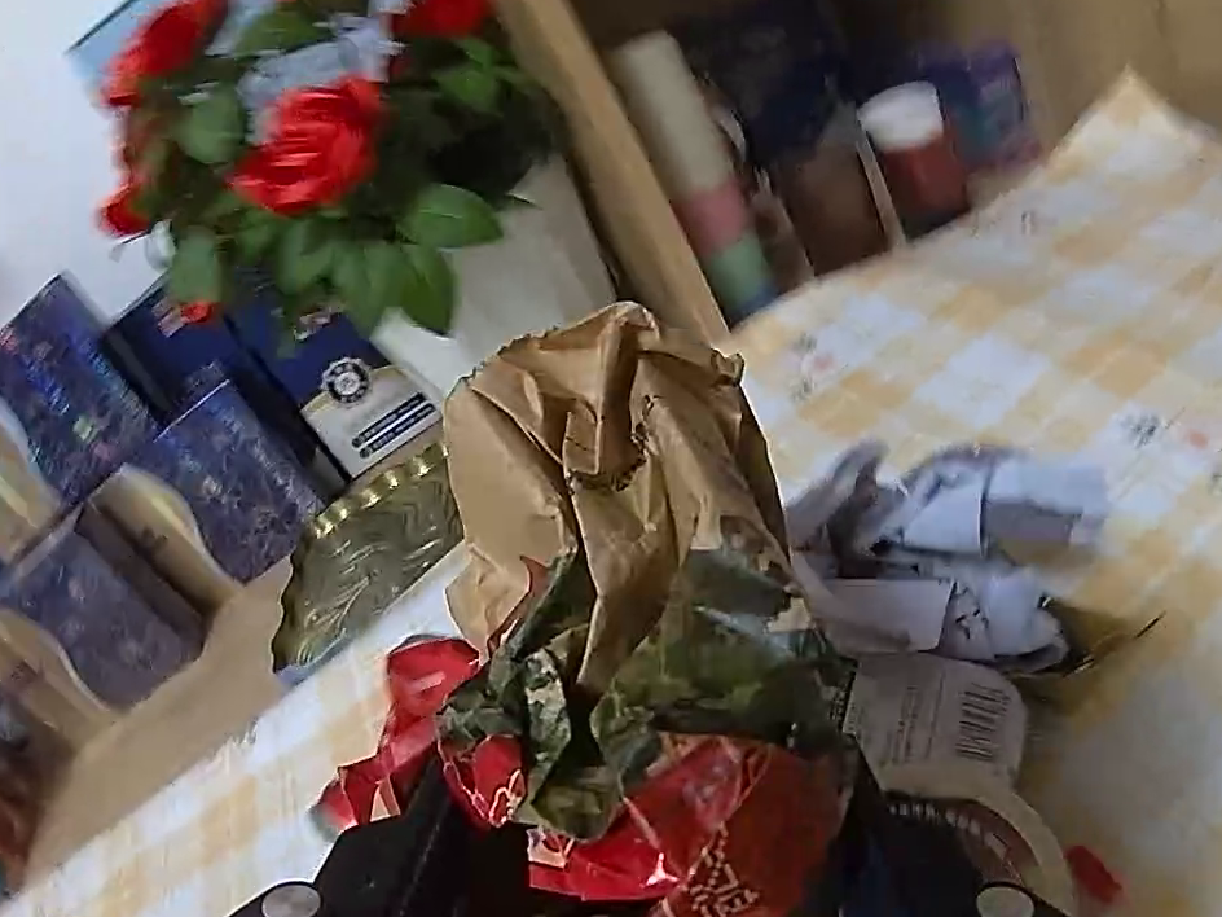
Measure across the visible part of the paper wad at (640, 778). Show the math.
Real size ≈ 5.1 cm
Edge pixels: (445, 765), (845, 792)
Size in pixels = √((845 − 445)² + (792 − 765)²) = 401 px
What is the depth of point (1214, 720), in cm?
20.2
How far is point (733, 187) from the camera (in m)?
0.488
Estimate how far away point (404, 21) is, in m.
0.382
